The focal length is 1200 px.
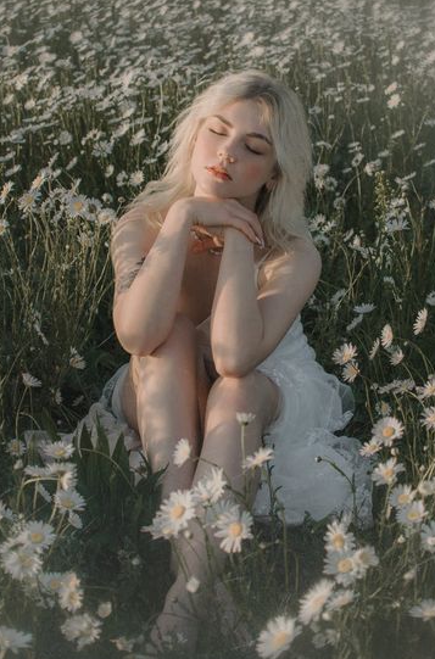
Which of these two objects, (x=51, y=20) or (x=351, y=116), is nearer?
(x=351, y=116)

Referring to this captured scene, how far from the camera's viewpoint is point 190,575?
221 cm

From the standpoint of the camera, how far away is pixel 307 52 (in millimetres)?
5195

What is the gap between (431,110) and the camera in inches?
186

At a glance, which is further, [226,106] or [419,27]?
[419,27]

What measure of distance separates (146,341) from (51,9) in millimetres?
3292

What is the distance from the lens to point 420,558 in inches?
83.5

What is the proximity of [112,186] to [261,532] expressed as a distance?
6.10 feet

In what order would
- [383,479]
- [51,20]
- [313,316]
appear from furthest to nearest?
[51,20]
[313,316]
[383,479]

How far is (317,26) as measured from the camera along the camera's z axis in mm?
5321

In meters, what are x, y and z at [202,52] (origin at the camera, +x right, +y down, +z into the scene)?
(-0.06, -1.22, 5.25)

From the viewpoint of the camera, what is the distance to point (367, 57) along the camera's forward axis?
515 centimetres

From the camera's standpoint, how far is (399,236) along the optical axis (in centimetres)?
363

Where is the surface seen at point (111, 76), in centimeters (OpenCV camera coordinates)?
(-43, -103, 484)

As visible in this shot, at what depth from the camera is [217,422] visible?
242 cm

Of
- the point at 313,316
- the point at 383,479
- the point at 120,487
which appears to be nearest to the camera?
the point at 383,479

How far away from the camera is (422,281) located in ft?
11.6

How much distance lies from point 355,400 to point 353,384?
119mm

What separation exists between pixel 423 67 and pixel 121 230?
2.40 m

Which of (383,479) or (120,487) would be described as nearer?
(383,479)

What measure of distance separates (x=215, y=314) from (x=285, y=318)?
190 mm

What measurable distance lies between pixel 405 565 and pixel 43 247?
2.06 meters

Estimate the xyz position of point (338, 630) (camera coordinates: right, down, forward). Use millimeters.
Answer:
(184, 458, 1827)
